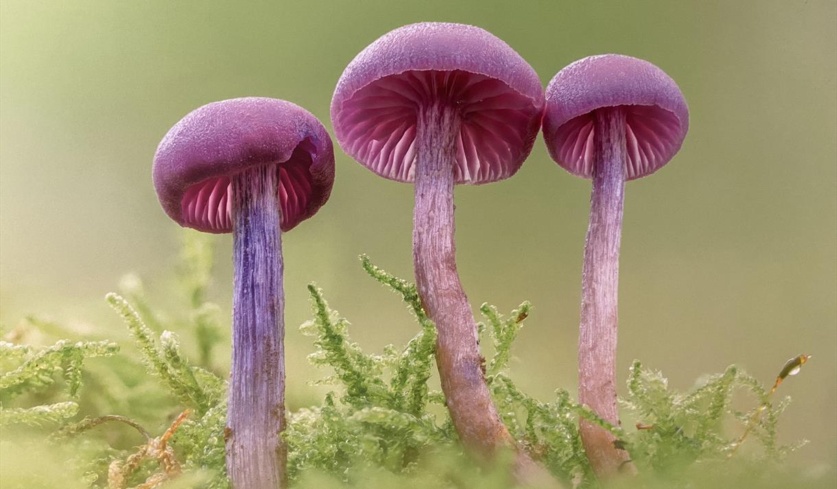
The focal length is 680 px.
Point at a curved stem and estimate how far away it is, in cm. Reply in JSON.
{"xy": [604, 291], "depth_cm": 8.7}
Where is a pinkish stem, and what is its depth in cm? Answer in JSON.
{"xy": [450, 290], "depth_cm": 8.5}
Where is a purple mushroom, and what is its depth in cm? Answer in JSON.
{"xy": [435, 150], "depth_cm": 8.9}
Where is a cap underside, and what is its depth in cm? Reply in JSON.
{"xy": [457, 89], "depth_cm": 9.1}
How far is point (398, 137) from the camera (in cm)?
10.4
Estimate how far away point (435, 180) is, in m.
0.09
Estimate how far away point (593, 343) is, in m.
0.09
